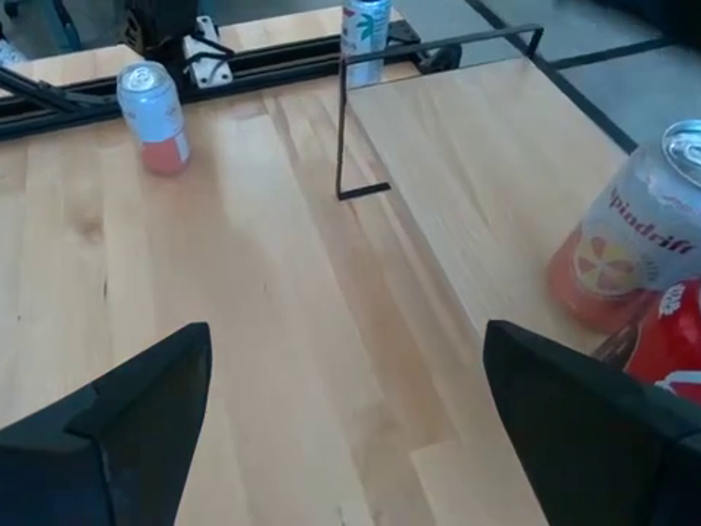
checking depth order, the surface at (142, 208) or the surface at (86, 357) nearer the camera? -> The surface at (86, 357).
For my depth test, please say which of the surface at (425, 313) and the surface at (640, 34) is the farther object. -> The surface at (640, 34).
Need the closer of the surface at (557, 205) and the surface at (181, 50) to the camera. -> The surface at (557, 205).
How far do you reckon the surface at (181, 50) is from the surface at (425, 313)? No need to be exact. -> 47 cm.
The surface at (481, 129): less than 19 cm from camera? -> Nope.
